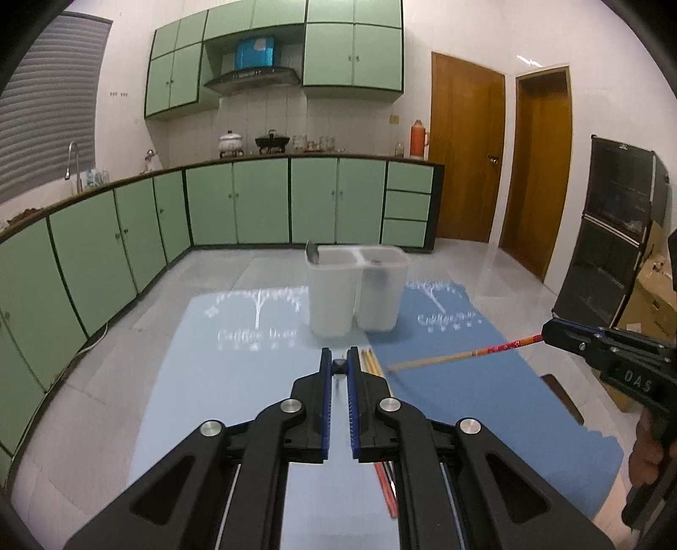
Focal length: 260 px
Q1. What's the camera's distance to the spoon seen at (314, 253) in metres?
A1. 0.38

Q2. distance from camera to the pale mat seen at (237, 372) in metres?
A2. 0.32

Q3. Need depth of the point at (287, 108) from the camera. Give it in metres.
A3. 1.96

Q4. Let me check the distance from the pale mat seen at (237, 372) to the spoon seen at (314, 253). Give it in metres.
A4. 0.20

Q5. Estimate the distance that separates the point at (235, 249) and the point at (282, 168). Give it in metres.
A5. 0.80

